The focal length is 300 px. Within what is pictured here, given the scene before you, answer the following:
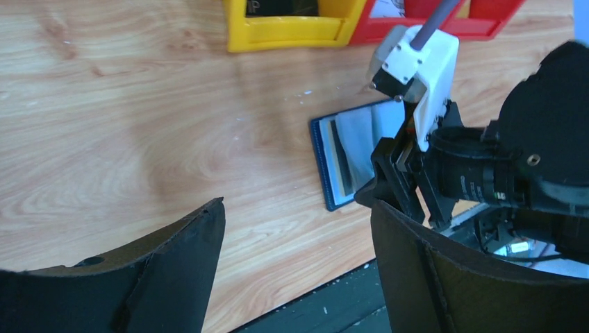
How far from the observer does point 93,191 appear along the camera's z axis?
235mm

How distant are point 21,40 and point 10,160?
8.5 cm

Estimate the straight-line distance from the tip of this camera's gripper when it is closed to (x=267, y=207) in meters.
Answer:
0.16

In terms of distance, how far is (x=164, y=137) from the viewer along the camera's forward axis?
25.6 centimetres

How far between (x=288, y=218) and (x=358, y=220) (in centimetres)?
9.1

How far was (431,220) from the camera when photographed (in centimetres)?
25.1

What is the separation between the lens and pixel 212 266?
0.421 feet

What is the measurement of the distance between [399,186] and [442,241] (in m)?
0.14

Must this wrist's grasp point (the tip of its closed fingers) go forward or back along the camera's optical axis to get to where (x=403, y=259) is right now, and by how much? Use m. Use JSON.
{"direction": "back", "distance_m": 0.046}

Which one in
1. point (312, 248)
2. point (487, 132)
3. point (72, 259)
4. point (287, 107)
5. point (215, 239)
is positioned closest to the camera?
point (215, 239)

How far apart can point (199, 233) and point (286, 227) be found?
8.18 inches

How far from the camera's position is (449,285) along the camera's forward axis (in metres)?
0.07

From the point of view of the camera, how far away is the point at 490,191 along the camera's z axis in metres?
0.20

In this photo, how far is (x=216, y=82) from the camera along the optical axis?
0.27m

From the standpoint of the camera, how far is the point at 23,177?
0.21 m

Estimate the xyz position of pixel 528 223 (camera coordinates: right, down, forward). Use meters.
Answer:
(0.349, 0.083, 0.453)

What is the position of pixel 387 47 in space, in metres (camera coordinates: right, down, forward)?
(0.056, -0.077, 0.188)

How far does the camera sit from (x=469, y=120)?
0.43 m

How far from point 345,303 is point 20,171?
1.085ft

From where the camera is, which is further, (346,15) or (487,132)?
(346,15)

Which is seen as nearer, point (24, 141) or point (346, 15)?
point (24, 141)

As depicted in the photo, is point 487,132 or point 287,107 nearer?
point 487,132

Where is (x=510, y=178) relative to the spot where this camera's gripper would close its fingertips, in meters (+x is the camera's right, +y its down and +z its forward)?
(0.137, -0.012, 0.042)

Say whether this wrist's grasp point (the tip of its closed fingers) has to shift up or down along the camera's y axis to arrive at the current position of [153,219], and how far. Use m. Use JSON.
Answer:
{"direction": "down", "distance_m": 0.026}

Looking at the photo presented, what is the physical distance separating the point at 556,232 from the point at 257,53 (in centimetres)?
46.8

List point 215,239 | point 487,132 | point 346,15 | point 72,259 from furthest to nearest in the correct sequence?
point 346,15 → point 72,259 → point 487,132 → point 215,239

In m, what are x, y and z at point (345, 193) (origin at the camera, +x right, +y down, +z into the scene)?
(0.051, 0.027, 0.334)
